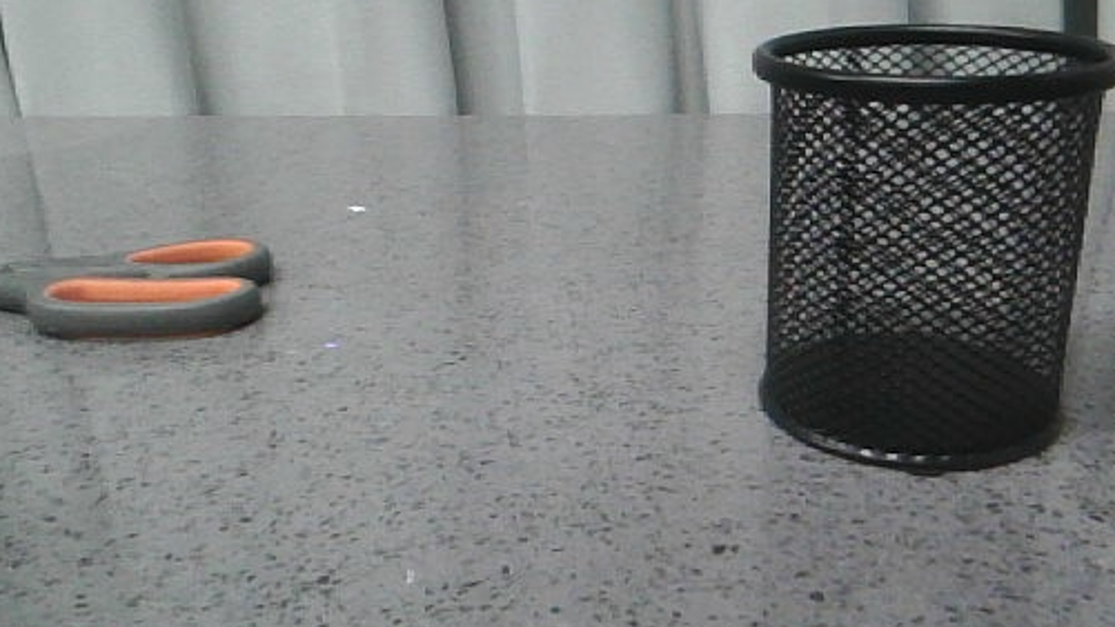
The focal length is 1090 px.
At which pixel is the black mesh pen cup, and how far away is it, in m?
(929, 232), 0.249 m
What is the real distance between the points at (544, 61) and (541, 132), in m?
0.04
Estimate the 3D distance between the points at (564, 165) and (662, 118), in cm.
6.8
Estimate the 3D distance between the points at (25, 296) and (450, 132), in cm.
34.6
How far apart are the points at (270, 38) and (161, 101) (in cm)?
7.7
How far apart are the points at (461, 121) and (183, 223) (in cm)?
18.8
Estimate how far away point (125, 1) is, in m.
0.64
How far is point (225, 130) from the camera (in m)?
0.71
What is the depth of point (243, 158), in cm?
72.1
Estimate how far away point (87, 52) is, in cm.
65.4
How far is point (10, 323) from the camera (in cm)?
37.0
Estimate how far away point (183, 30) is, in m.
0.66
